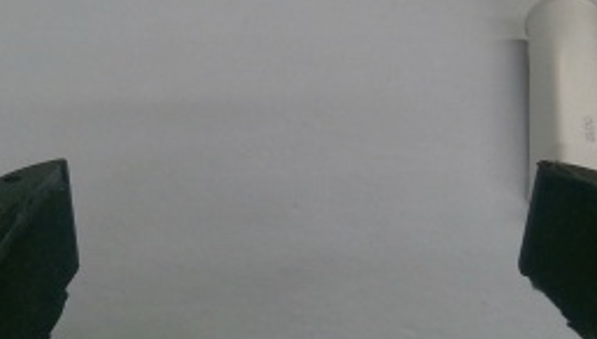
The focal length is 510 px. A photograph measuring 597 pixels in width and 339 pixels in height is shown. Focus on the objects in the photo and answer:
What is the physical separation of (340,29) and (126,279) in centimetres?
13.2

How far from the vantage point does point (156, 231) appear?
13.9cm

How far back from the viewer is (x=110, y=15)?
0.608ft

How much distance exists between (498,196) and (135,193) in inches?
4.61

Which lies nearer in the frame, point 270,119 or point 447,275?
point 447,275

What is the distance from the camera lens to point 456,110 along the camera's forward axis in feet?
0.636

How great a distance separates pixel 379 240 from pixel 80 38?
0.125 m

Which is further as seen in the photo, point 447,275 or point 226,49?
point 226,49

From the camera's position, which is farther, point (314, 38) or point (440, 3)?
point (440, 3)

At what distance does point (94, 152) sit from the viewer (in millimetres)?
149

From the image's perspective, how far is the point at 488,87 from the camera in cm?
20.5

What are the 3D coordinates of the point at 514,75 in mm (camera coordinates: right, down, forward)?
(86, -38, 213)

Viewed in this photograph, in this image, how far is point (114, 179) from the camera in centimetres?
14.5

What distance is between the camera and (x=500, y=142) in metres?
0.188

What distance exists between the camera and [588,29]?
201 millimetres

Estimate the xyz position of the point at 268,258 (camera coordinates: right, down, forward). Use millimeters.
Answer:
(-9, 25, 142)

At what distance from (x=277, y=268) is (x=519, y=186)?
9.1 cm
